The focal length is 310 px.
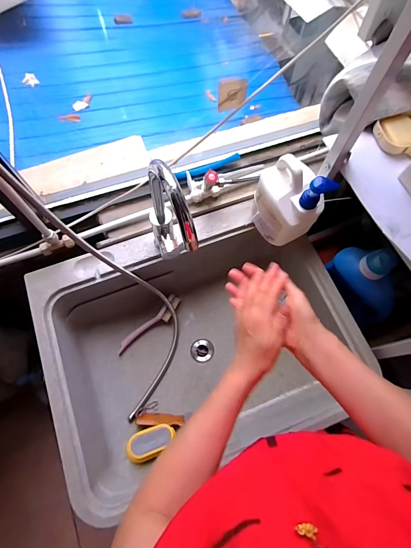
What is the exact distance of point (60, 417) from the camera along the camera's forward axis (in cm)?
62.1

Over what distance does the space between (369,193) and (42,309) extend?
0.73 metres

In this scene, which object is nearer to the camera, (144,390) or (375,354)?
(375,354)

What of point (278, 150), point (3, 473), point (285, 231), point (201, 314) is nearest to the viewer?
point (285, 231)

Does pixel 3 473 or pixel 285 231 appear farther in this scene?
pixel 3 473

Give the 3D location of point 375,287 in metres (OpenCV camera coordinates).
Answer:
(0.404, 0.032, 0.724)

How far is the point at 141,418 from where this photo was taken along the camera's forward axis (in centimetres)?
78.2

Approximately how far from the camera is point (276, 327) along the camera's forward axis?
436 mm

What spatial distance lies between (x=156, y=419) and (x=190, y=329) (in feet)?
0.84

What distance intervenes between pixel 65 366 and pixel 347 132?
2.402ft

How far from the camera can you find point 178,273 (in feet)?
3.02

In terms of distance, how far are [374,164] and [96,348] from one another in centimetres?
80.2

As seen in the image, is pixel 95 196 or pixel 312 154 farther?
pixel 312 154

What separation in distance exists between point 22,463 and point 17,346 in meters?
0.53

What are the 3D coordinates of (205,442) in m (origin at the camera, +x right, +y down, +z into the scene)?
(0.000, 0.223, 0.405)

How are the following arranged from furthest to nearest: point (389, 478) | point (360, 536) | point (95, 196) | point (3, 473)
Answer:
point (3, 473), point (95, 196), point (389, 478), point (360, 536)

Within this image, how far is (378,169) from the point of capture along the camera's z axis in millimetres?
593

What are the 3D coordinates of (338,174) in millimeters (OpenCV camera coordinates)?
(275, -207, 633)

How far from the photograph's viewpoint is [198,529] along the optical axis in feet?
0.94

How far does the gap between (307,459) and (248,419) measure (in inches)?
16.99

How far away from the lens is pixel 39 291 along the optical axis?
71.0cm

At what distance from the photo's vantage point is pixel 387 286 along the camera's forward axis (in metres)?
0.72

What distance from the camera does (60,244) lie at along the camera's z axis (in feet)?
2.40
